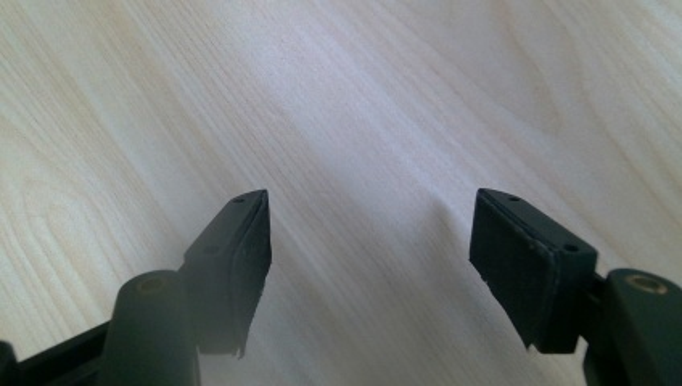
Query: I'd like the distance from the camera to point <26, 279>. Answer in centimeters. Answer in JSON.
Result: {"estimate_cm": 13.2}
Query: what is distance between point <26, 279> and point <24, 151>
Answer in centimeters. Answer in JSON.
Result: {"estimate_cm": 4.9}
Query: Where along the depth axis is point <57, 291>, counting from the camera? Answer in centimeters. Answer in JSON.
Result: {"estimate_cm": 13.1}
Query: How far does the camera sit from point <24, 253>? Answer in centimeters. Answer in JSON.
Result: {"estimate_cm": 13.3}
Query: Which is closer: point <510, 245>, point <131, 18>? Answer in JSON.
Result: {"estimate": "point <510, 245>"}
Query: What's the camera's distance to point <24, 151>? Answer in centimeters. Answer in JSON.
Result: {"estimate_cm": 13.5}
